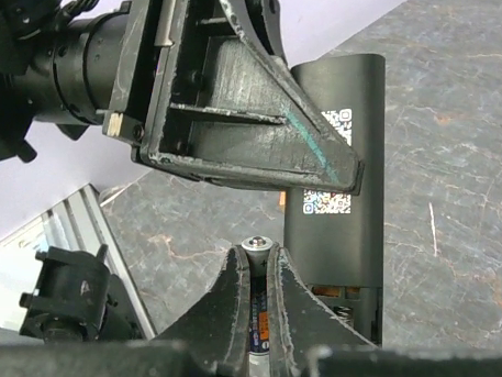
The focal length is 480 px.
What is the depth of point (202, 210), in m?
0.642
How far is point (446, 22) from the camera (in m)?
0.730
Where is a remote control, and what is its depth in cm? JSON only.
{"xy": [339, 234], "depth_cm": 17.8}
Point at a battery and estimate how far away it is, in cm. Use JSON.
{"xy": [255, 250], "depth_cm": 13.7}
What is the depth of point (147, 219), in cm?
66.7
